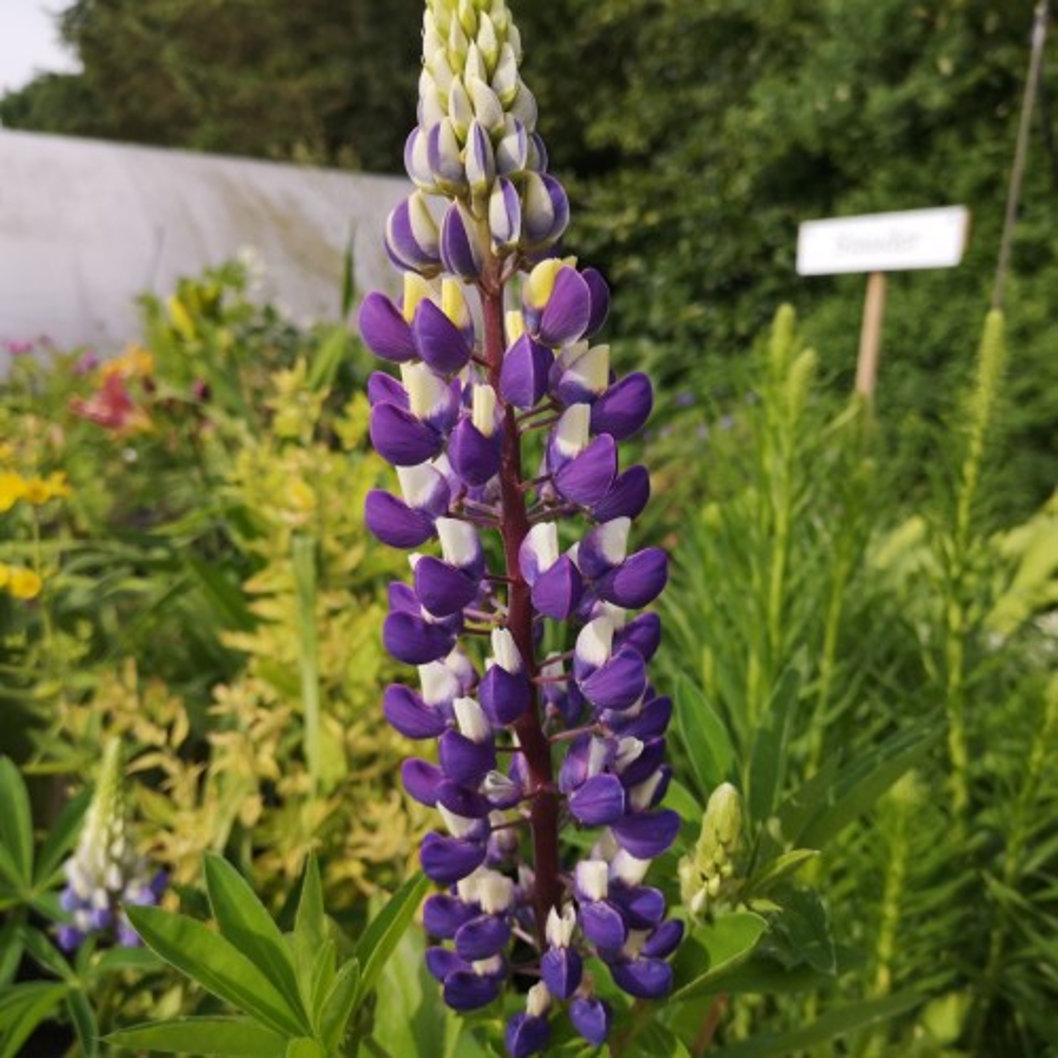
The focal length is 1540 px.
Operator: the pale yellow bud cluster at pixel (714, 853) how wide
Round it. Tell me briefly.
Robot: 0.02 m wide.
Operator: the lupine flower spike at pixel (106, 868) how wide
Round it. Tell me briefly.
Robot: 0.07 m wide.
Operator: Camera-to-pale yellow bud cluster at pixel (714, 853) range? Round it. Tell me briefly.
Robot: 0.78 m, roughly.
